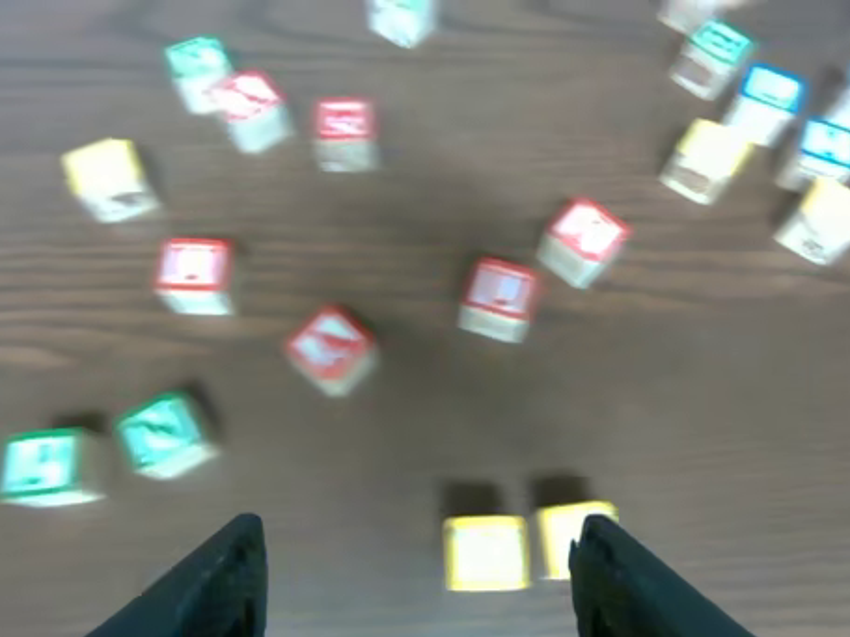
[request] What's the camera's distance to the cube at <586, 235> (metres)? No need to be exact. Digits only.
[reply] 0.32
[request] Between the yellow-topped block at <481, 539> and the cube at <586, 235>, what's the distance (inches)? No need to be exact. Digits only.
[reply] 6
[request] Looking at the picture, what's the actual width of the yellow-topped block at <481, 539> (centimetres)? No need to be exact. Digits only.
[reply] 3
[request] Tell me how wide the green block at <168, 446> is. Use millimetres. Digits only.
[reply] 33
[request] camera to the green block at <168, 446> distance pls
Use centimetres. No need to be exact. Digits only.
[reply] 28
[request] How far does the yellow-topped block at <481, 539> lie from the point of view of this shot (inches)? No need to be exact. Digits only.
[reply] 10
